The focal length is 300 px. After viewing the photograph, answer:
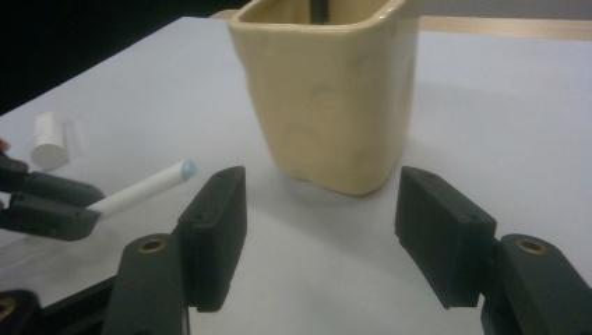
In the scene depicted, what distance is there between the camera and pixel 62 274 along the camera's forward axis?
0.201m

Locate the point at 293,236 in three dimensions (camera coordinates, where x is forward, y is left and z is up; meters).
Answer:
(0.189, 0.001, -0.043)

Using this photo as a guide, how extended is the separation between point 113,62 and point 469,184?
506 millimetres

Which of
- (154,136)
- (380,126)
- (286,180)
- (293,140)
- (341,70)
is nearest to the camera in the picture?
(341,70)

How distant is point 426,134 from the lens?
9.09 inches

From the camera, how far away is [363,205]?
0.195 metres

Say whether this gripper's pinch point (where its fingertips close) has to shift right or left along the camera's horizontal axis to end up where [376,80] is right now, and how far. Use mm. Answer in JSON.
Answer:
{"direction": "right", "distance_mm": 28}

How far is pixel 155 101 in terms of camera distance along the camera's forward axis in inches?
13.81

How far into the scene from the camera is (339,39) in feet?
0.403

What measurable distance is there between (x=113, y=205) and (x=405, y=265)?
0.579 feet

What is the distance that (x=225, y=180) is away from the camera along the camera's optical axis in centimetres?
9.1

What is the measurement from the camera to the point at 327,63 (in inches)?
5.23

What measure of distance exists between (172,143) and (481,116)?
26.5cm

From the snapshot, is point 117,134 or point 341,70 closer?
point 341,70

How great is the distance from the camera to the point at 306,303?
159 mm

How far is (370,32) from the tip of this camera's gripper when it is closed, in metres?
0.065

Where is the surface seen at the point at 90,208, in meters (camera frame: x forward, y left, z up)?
(0.186, 0.127, -0.026)

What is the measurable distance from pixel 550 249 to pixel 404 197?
0.125 ft

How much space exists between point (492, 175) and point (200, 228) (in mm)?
194

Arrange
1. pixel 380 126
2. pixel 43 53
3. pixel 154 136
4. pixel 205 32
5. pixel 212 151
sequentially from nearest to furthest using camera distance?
pixel 380 126
pixel 212 151
pixel 154 136
pixel 205 32
pixel 43 53

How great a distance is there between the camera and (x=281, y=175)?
229 millimetres

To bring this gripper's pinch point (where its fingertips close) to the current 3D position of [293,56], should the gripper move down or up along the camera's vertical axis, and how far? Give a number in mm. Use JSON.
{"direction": "up", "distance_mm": 57}

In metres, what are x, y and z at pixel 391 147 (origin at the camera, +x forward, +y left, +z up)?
(0.184, -0.058, 0.012)

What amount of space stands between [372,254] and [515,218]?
0.084m

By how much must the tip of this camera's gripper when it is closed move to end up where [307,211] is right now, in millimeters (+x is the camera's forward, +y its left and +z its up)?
(88, 1, -23)

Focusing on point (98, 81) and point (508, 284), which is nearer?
point (508, 284)

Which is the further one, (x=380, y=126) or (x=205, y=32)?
(x=205, y=32)
